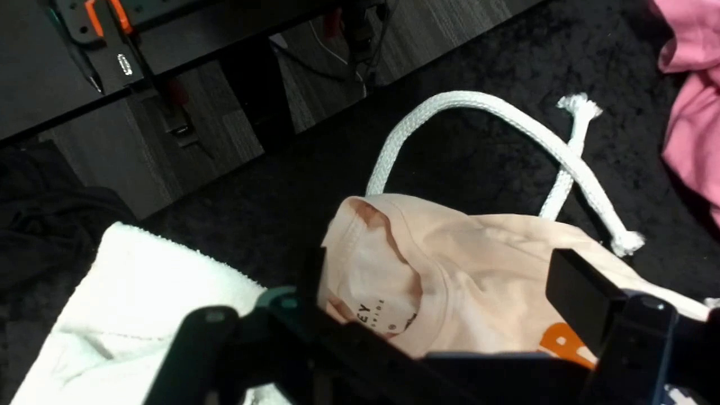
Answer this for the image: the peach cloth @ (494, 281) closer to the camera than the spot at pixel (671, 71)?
yes

